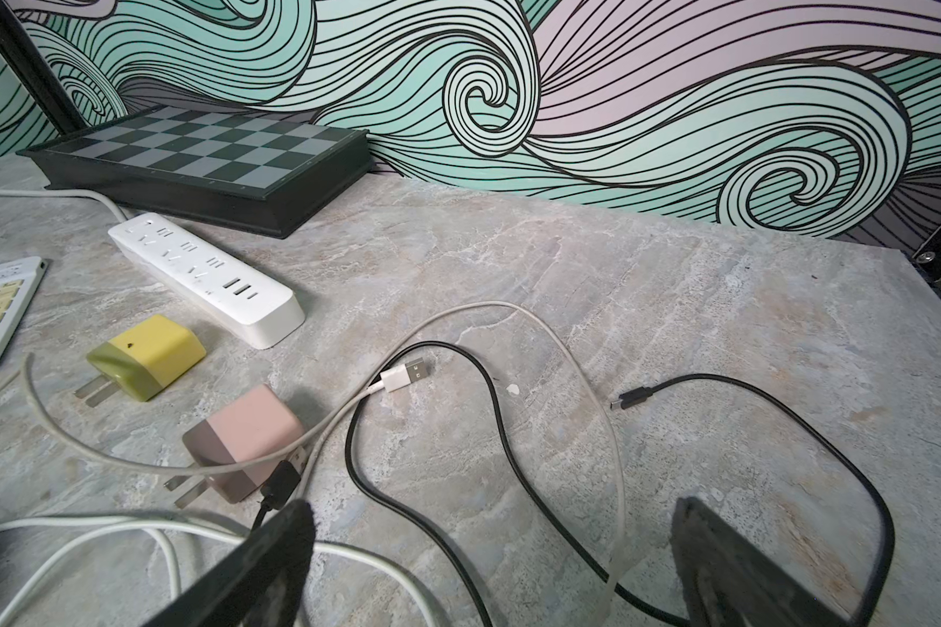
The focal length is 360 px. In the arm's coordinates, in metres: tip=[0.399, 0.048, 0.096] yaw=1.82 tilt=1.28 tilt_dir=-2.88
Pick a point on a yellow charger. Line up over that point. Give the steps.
Yellow charger: at (139, 361)
Going straight down, the gripper lands at: (489, 604)
Error right in the image ≈ -0.222 m
Error up in the image ≈ 0.109 m
Image right, in the arm's axes = (cos(yaw), sin(yaw)) = (cos(1.82), sin(1.82)) = (-0.247, 0.969)
Image up, in the arm's axes = (-sin(yaw), cos(yaw)) = (-0.969, -0.247)
Move = error right × image right + error up × image up = -0.222 × (-0.247, 0.969) + 0.109 × (-0.969, -0.247) = (-0.051, -0.242) m
New position = tip + move = (0.399, 0.048) + (-0.051, -0.242) = (0.348, -0.194) m
Length of the move = √((-0.051)² + (-0.242)²) = 0.247 m
Lined up before the move (within 0.02 m)? 0.247 ≥ 0.02, so no
